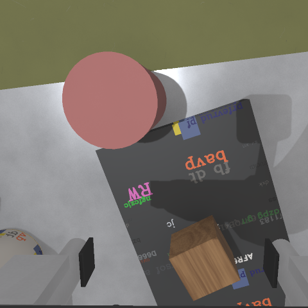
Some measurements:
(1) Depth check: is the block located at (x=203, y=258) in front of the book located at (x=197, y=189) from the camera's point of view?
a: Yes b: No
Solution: a
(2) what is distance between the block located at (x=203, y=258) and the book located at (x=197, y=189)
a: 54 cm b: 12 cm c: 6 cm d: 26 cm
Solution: c
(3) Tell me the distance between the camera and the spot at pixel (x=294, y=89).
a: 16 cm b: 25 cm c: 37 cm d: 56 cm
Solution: b
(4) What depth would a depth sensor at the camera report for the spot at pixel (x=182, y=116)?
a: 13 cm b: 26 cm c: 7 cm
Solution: b
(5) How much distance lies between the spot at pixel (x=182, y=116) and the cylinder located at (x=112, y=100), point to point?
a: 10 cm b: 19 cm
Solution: a
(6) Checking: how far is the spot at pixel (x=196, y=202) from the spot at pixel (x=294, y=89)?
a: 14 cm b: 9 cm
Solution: a
